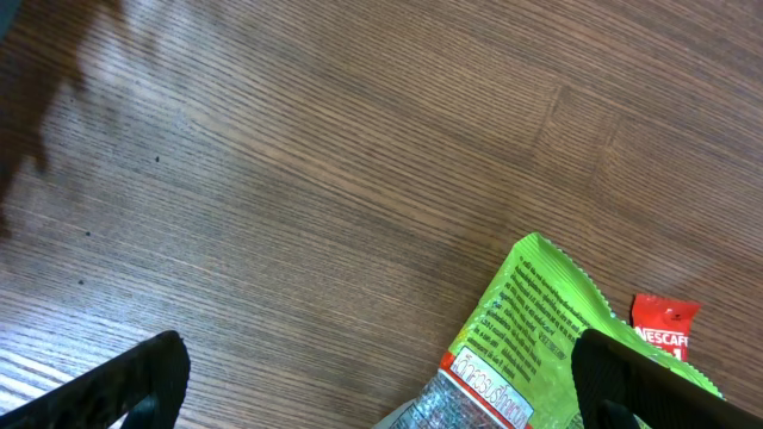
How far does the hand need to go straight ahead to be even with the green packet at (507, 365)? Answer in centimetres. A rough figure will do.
5 centimetres
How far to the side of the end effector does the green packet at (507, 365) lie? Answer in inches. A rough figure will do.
Right 2 inches
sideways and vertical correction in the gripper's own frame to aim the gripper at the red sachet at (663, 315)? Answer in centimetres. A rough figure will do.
Right 15 centimetres; down 6 centimetres
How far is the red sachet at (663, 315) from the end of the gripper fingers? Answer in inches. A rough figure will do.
7 inches
